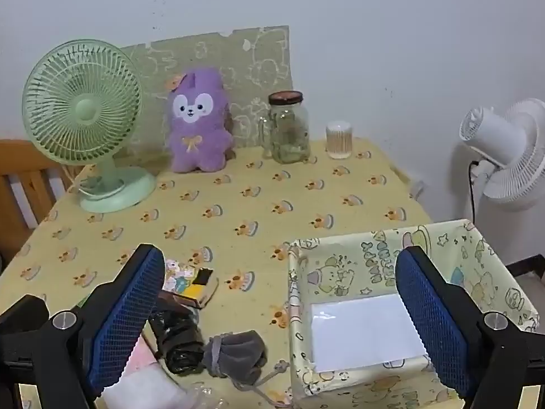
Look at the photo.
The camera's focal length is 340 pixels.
Operator: If someone wrongly assumed the purple plush toy and the green desk fan near <82, 97> were equally far from the camera, would they underestimate or overestimate how big the green desk fan near <82, 97> is compared with the purple plush toy?
Robot: Overestimate.
Operator: Which direction should the green desk fan near <82, 97> be pushed, away from the camera or toward the camera, so it ends up the same distance from the lens as the purple plush toy?
Robot: Away from the camera.
Operator: Dragging the mouse pointer from the purple plush toy to the white fan near <521, 147> in this image, which way would it move, right or left?
Robot: Right.
Operator: From the camera's viewpoint, would 'go left of the white fan near <521, 147>' be a good hint for finding the purple plush toy?
Robot: Yes.
Operator: Would pulling the green desk fan near <82, 97> to the left bring it closer to the centre of the photo?
Robot: No.
